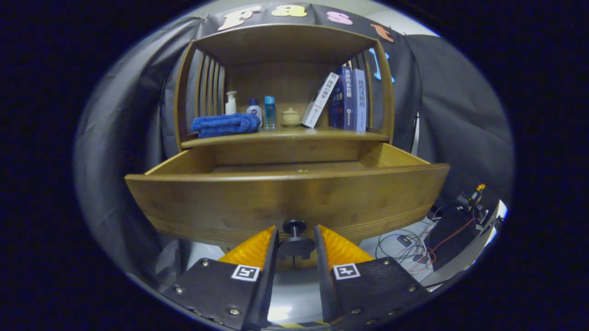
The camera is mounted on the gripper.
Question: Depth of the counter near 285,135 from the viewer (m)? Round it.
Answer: Its depth is about 0.31 meters.

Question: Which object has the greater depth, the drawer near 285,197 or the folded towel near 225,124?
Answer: The folded towel, I'd say.

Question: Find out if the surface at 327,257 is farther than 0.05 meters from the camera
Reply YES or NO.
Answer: YES

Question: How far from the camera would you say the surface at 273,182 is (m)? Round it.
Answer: Roughly 0.14 meters.

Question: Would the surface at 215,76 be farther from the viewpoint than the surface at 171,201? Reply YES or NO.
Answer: YES

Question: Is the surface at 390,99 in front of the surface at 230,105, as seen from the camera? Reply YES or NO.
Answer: YES

